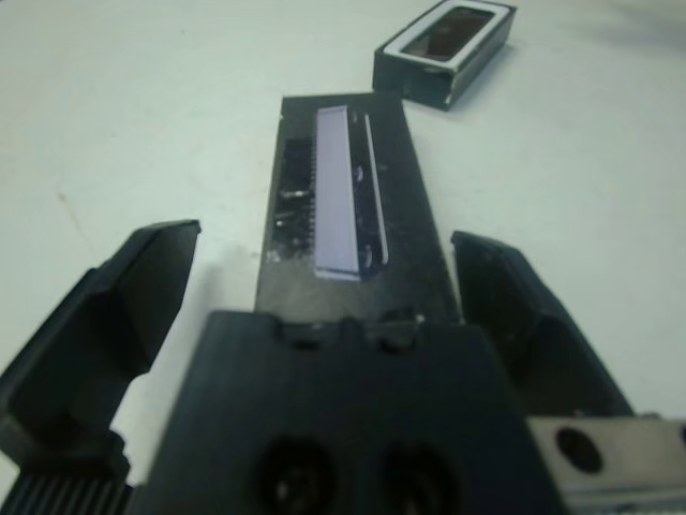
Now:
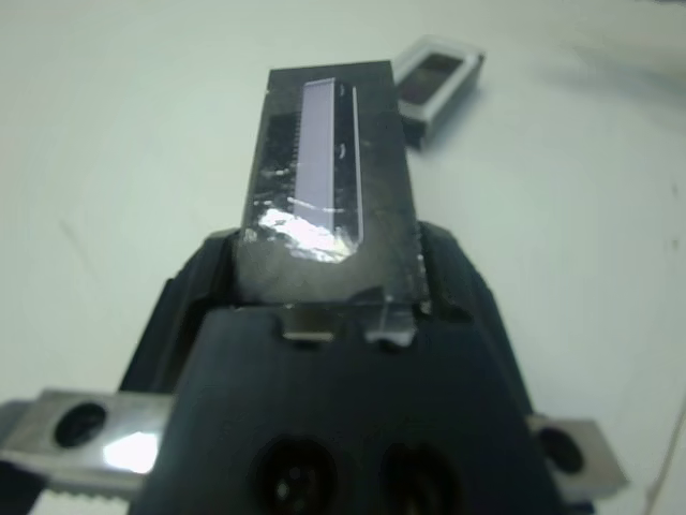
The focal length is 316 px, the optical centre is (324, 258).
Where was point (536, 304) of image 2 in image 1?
[583, 268]
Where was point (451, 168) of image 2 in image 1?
[481, 126]
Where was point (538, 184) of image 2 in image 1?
[581, 140]
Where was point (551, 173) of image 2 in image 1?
[595, 128]
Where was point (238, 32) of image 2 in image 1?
[249, 0]
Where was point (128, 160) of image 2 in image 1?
[132, 127]
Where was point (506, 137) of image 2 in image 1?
[542, 93]
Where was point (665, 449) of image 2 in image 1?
out of view
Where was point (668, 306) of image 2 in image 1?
out of view
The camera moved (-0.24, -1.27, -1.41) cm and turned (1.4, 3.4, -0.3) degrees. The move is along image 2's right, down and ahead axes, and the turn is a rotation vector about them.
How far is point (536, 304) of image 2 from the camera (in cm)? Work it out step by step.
Match in image 1: (583, 268)
Lens distortion: small
Corrected for the turn = (583, 268) rotated by (-1.4, -3.4, 0.3) degrees = (553, 276)
Shift in y = 276 - 304 = -28 px
Pixels from centre = 276 - 258 = 18 px
Depth = (focal length · move down - pixels from centre · move ahead) / shift = (316 · (-1.27) - 18 · (-1.41)) / (-28) = (-401.32 - (-25.38)) / (-28) = -375.94 / (-28) = 13.4 cm
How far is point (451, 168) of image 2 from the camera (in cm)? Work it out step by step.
Match in image 1: (481, 126)
Lens distortion: small
Corrected for the turn = (481, 126) rotated by (-1.4, -3.4, 0.3) degrees = (458, 139)
Shift in y = 139 - 168 = -29 px
Pixels from centre = 139 - 258 = -119 px
Depth = (focal length · move down - pixels from centre · move ahead) / shift = (316 · (-1.27) - (-119) · (-1.41)) / (-29) = (-401.32 - 167.79) / (-29) = -569.11 / (-29) = 19.6 cm
